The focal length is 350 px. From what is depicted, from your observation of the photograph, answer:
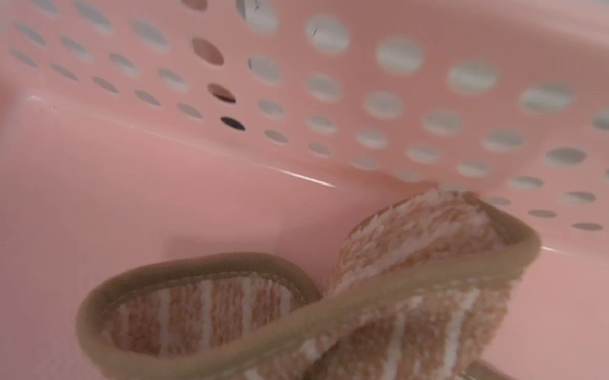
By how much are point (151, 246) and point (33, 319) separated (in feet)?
0.137

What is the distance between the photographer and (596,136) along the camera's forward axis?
73 millimetres

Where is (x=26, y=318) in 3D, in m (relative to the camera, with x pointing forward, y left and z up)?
(0.106, 0.089, -0.038)

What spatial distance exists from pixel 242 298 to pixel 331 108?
0.198 ft

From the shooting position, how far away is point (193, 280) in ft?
0.349

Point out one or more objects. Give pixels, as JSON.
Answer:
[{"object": "square brown terry dishcloth", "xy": [401, 350]}]

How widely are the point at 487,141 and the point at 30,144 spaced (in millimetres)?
143

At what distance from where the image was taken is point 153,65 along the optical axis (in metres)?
0.090

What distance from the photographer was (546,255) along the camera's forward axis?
0.125 m

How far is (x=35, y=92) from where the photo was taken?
0.400 ft

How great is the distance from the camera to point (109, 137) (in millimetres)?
123

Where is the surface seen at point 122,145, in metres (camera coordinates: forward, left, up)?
(0.122, 0.065, 0.014)

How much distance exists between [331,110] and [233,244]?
0.055 metres

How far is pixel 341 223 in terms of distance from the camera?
0.396 feet

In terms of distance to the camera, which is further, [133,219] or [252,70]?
[133,219]

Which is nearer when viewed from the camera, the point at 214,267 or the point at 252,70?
the point at 252,70

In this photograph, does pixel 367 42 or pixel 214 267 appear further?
pixel 214 267

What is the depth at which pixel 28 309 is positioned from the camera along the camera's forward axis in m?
0.107
